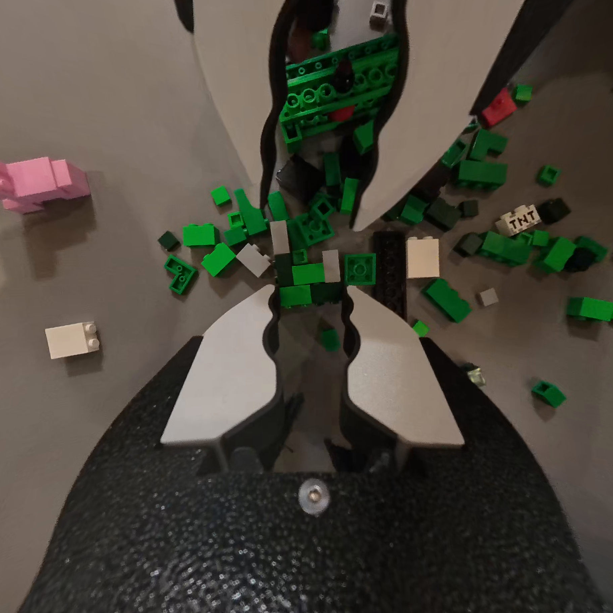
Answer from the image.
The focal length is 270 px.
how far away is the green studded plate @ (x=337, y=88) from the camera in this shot 0.12 meters
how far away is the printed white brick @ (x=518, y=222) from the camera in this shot 0.14 meters
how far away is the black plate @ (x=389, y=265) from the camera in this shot 0.14 meters
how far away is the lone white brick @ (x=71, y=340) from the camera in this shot 0.14 meters
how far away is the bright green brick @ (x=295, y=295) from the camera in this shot 0.14 meters
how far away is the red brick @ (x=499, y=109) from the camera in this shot 0.14 meters
